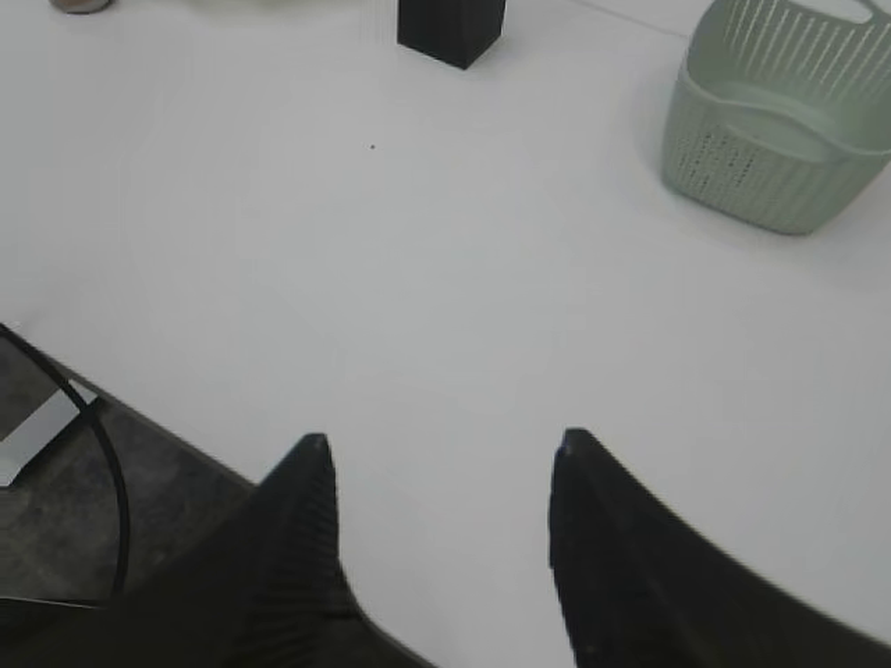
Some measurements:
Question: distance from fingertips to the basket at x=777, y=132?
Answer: 415 millimeters

